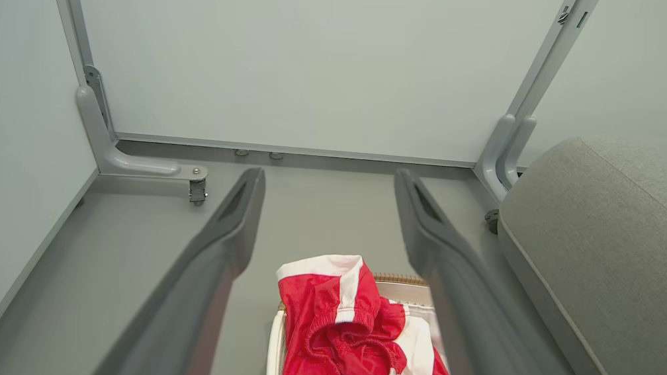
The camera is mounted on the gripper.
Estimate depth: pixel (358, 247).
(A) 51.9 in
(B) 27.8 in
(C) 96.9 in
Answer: (B) 27.8 in
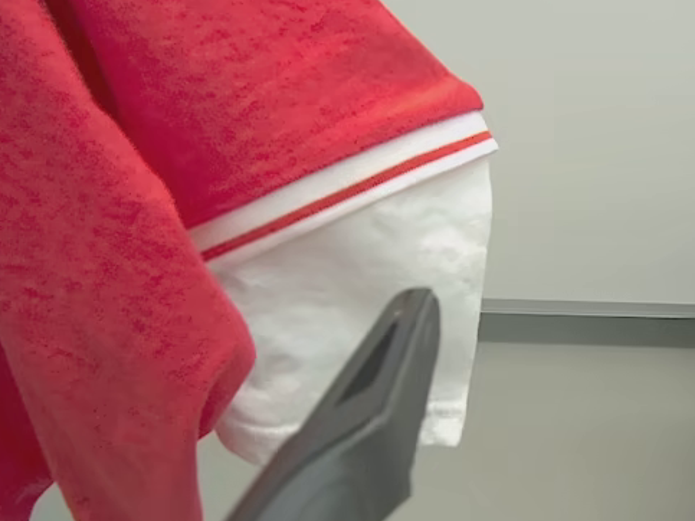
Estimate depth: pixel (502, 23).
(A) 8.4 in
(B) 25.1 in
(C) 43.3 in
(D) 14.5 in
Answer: (B) 25.1 in
